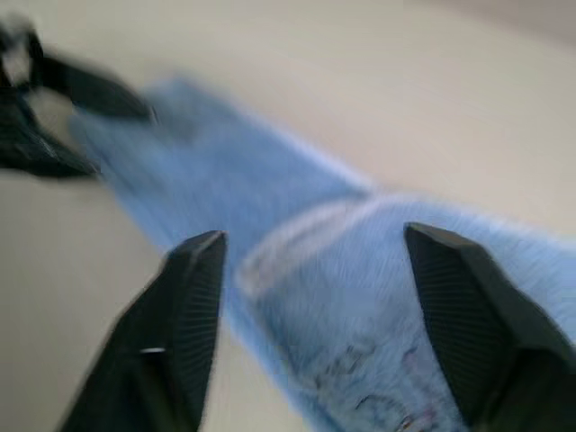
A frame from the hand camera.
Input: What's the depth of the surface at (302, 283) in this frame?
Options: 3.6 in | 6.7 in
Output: 6.7 in
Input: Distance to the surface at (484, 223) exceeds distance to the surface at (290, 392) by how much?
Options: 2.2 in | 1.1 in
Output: 2.2 in
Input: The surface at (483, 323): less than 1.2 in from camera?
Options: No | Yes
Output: No
